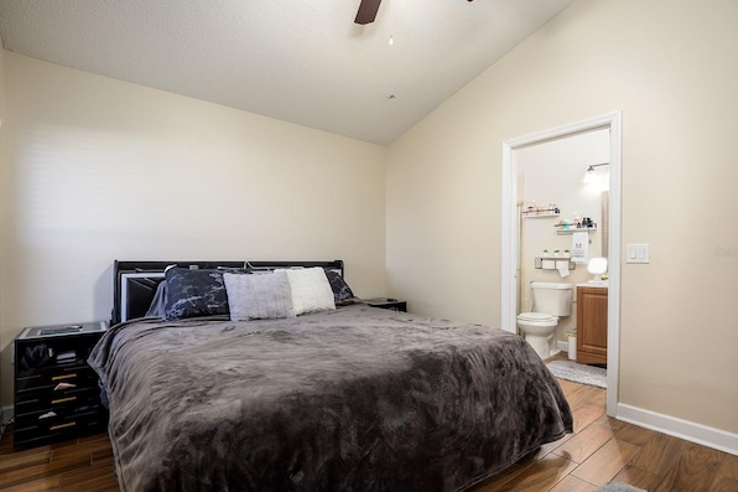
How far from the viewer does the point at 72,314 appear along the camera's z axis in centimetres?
265

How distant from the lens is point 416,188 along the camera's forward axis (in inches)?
165

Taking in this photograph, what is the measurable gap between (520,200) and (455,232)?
159 cm

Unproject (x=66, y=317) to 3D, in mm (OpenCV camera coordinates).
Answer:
(-2157, 513, 2630)

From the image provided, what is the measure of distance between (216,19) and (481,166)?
8.00 feet

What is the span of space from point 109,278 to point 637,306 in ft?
12.4

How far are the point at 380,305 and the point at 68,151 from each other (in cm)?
284

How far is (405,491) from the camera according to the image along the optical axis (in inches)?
55.8

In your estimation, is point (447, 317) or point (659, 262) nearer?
point (659, 262)

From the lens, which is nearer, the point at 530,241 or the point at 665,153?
the point at 665,153

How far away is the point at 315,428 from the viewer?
3.98 ft

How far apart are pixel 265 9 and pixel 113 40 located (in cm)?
105

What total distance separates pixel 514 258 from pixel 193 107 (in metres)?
3.07

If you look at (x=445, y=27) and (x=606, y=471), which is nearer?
(x=606, y=471)

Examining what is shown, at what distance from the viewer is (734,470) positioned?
1950mm

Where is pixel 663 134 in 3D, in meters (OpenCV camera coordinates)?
(1.90, -0.72, 2.45)

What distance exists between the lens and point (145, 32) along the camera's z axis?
2.51m

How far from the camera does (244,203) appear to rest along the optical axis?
3470 mm

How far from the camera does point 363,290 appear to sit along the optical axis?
435 cm

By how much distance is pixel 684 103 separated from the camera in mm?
2376

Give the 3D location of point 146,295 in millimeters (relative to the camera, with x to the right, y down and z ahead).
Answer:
(-1639, 367, 2732)

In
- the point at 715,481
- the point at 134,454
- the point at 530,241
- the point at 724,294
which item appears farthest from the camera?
the point at 530,241

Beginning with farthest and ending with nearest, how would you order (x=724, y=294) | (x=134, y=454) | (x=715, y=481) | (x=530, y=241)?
(x=530, y=241)
(x=724, y=294)
(x=715, y=481)
(x=134, y=454)
